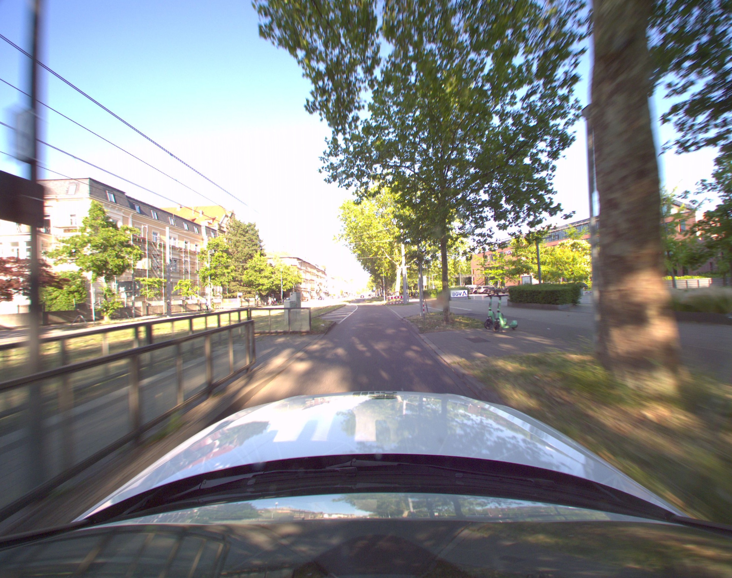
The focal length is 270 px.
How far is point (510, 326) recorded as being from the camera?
28.5 feet

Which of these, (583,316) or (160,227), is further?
(160,227)

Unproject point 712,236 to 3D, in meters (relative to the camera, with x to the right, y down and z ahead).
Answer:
(14.93, -2.19, 11.98)

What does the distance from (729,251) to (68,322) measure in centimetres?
4549

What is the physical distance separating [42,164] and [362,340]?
23.4 feet

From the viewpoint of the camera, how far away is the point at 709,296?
7798 mm

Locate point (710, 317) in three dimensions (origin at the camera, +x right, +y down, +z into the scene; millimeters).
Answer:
(9605, 839, 7760)

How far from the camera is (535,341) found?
685 centimetres

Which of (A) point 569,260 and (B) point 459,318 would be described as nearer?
(B) point 459,318

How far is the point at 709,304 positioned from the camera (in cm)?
771

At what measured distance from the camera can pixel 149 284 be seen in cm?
3659

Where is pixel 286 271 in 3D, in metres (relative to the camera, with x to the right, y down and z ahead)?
(-22.08, -4.04, 71.21)

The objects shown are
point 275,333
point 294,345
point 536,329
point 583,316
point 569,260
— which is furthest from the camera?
point 569,260

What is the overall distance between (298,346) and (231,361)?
2.89m

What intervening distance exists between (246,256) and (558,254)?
6265cm

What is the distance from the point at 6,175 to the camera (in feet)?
6.50

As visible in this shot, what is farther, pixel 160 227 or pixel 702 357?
pixel 160 227

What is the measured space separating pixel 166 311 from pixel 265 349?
32826 mm

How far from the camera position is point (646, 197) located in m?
2.99

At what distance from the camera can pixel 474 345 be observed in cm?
686

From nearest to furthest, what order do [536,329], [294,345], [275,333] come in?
[294,345], [536,329], [275,333]

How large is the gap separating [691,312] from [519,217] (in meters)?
5.80

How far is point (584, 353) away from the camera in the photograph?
140 inches
